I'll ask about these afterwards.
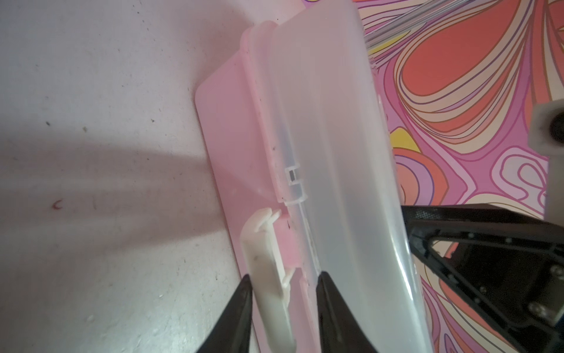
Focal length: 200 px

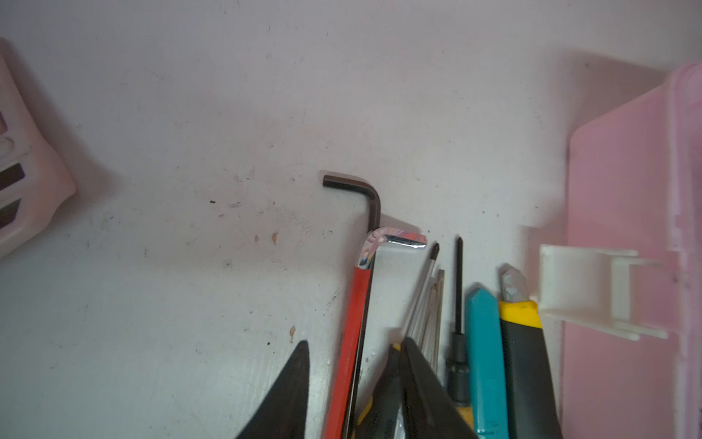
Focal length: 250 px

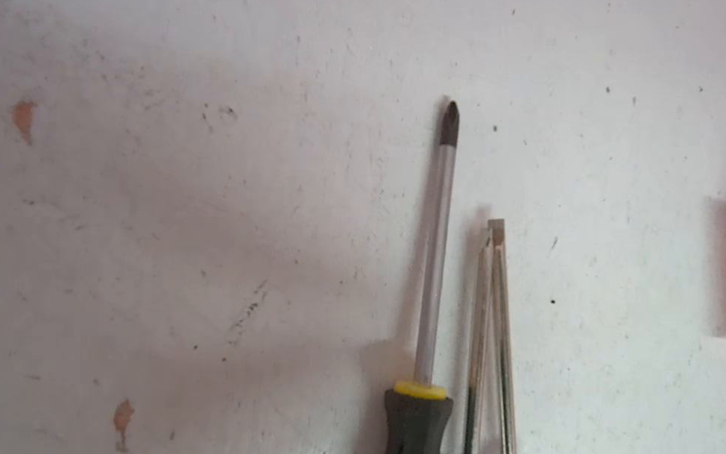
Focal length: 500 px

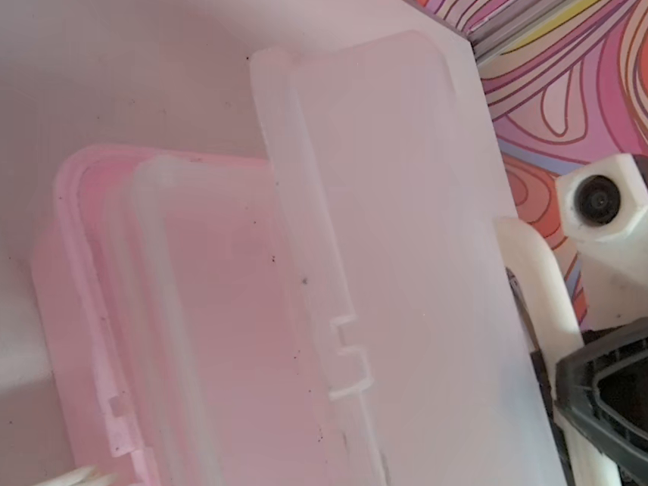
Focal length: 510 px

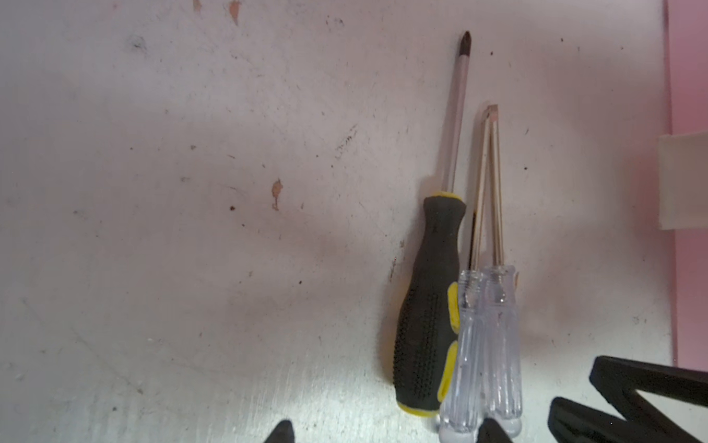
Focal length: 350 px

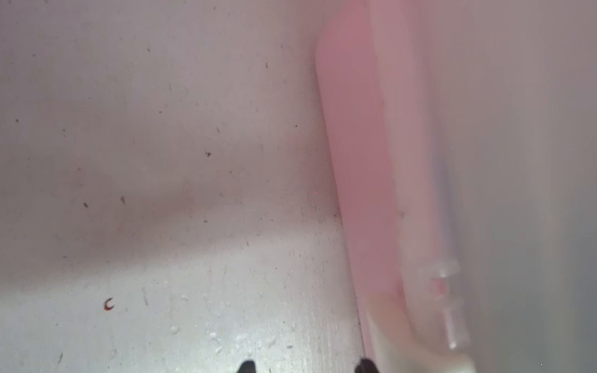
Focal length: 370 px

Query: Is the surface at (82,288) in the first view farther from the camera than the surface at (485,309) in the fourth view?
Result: nope
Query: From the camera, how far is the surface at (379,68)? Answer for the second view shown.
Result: 19.8 cm
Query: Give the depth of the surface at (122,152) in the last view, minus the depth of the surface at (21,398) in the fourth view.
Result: -9.4 cm
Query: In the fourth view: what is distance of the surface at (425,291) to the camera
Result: 14.4 cm
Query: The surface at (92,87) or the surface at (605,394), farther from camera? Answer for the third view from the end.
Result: the surface at (92,87)
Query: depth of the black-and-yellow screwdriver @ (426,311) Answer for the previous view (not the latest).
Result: 13.3 cm
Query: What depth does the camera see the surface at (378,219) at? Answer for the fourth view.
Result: 14.5 cm
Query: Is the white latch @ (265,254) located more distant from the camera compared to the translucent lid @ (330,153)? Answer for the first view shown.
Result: nope
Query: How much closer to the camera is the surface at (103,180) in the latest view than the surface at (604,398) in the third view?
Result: 2.3 cm
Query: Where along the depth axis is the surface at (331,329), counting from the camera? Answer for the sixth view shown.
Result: 17.1 cm
